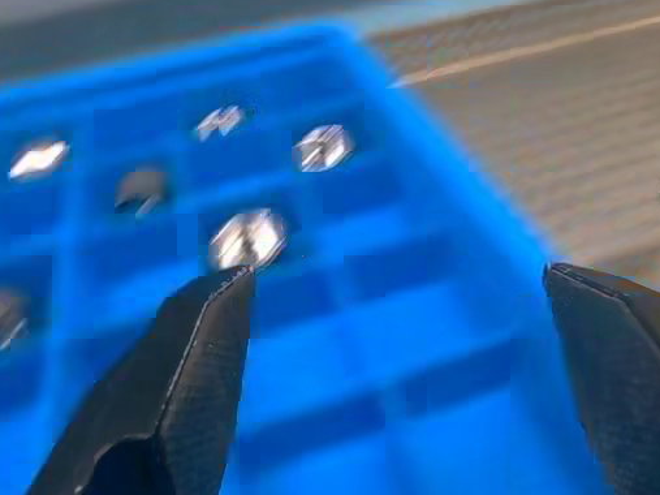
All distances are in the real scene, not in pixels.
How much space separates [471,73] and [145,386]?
0.365m

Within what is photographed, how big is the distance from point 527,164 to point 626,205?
0.188 ft

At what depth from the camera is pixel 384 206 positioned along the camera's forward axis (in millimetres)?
256

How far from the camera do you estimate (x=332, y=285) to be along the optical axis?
209mm

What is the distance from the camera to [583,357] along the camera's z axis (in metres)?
0.086

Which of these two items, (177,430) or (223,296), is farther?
(223,296)

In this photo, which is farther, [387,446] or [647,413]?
[387,446]

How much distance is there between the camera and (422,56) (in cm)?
38.2

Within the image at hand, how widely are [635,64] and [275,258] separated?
314mm

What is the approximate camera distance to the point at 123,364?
6.9cm

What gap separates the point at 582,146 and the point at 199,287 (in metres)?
0.286

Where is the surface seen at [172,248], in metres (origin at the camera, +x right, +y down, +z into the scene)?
(-0.071, 0.000, 0.235)

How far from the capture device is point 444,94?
356 mm

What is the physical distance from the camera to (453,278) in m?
0.218

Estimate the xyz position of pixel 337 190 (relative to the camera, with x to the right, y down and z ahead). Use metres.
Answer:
(0.004, -0.027, 0.247)

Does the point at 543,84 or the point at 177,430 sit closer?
the point at 177,430

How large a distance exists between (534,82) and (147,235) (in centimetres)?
28.2

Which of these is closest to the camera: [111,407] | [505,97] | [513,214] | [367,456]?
[111,407]

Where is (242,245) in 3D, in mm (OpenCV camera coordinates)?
(-38, -1, 228)

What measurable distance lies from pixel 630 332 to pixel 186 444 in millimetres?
63

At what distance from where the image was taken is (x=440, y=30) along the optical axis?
0.407 meters

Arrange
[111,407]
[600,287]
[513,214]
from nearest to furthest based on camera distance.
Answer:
[111,407], [600,287], [513,214]

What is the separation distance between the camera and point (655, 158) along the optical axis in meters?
0.288
